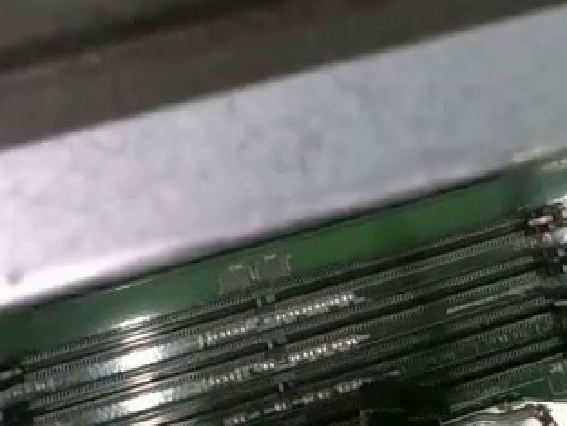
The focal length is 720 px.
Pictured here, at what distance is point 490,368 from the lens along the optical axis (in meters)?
0.176

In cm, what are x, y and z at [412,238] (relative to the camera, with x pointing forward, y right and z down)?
(18.0, 3.3, 0.6)

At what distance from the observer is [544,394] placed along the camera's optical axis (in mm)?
176

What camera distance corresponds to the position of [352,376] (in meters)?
0.178

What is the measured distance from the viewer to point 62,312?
0.605ft

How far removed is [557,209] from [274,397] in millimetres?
82

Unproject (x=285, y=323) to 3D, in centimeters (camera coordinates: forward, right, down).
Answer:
(18.0, 0.1, 2.7)

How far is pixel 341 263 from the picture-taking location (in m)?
0.181

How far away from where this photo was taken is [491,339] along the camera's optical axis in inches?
6.94

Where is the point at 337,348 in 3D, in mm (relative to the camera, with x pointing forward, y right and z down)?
(179, 14, 33)

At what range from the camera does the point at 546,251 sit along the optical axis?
0.175 metres

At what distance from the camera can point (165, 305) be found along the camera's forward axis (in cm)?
18.3

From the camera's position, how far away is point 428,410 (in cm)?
15.1
